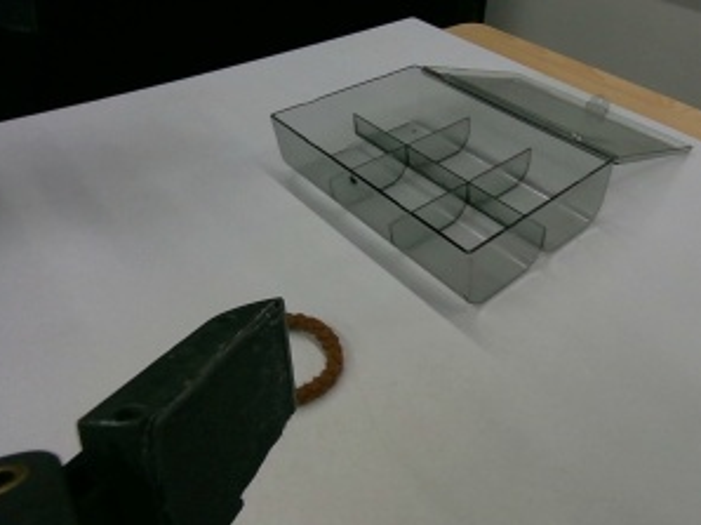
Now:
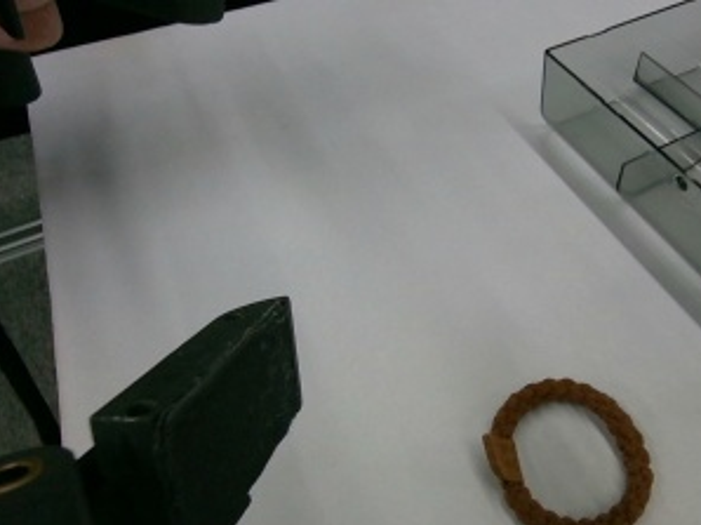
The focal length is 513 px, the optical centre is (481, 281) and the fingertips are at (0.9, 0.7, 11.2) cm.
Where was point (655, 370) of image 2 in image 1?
[355, 302]
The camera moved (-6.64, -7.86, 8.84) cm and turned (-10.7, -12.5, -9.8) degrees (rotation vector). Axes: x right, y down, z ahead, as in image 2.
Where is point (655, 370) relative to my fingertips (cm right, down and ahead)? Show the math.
Same point in image 1: (355, 302)
Lens distortion: small
With the camera's turn undone = (355, 302) rotated by (10.7, 12.5, 9.8) degrees = (475, 194)
Shift in x = 475 - 655 = -180 px
Pixels from centre = 475 - 481 = -6 px
Depth = (focal length * move right - pixels from centre * move ahead) / shift = (513 * (-6.64) - (-6) * 8.84) / (-180) = (-3406.32 - (-53.04)) / (-180) = -3353.28 / (-180) = 18.6 cm
Right of the camera = (x - centre x) * depth / focal length = (655 - 481) * 18.6 / 513 = 6.3 cm
Down from the camera = (y - centre y) * depth / focal length = (370 - 281) * 18.6 / 513 = 3.2 cm
From the fingertips = (right, down, depth) - fingertips = (6.3, 3.2, 18.6) - (0.9, 0.7, 11.2) = (5.4, 2.5, 7.4) cm
Is that point where the fingertips would close? no
